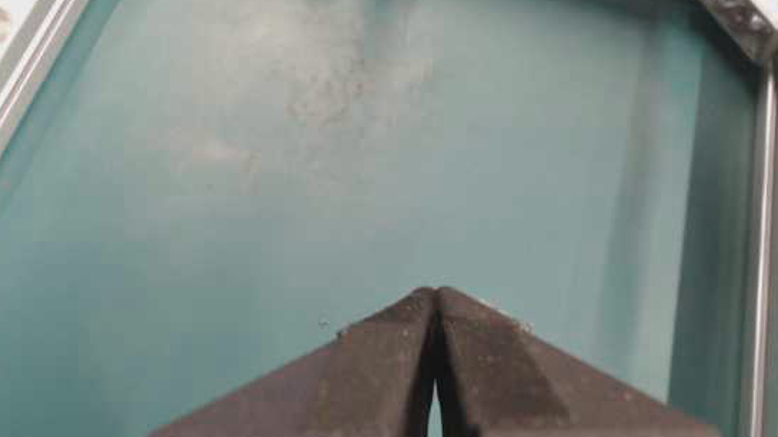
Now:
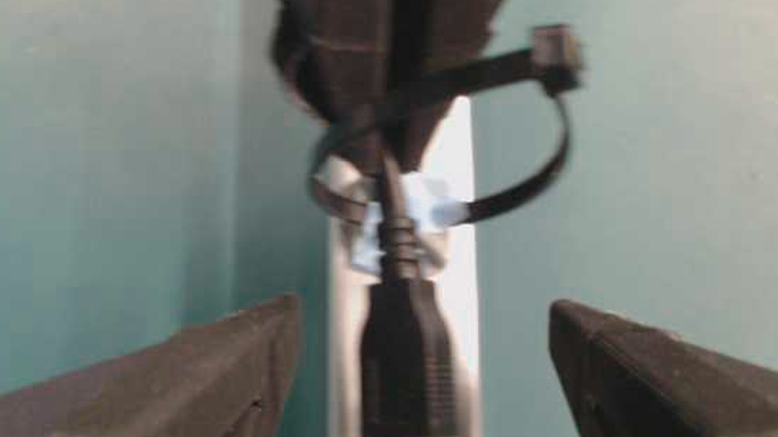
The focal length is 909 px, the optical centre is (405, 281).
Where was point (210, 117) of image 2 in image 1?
[652, 315]
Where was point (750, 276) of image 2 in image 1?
out of view
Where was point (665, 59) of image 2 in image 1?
out of view
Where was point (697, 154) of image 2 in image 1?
out of view
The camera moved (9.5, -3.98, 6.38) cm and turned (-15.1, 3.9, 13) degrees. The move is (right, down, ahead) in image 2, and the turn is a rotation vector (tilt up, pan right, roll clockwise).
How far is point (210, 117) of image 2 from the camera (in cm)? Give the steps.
Match in image 1: (652, 315)
Lens distortion: small
Without the rotation = (652, 315) rotated by (15.1, -3.9, -13) degrees = (568, 24)
Parallax in x = 568 − 210 = 358 px
Pixels from centre = 568 − 405 = 163 px
Depth = (focal length × move right − pixels from centre × move ahead) ÷ parallax = (909 × 9.5 − 163 × 6.38) ÷ 358 = (8635.5 − 1039.94) ÷ 358 = 7595.56 ÷ 358 = 21.2 cm
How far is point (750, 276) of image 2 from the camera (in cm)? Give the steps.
Match in image 1: out of view, so can't triangulate
Estimated depth ≈ 22.2 cm
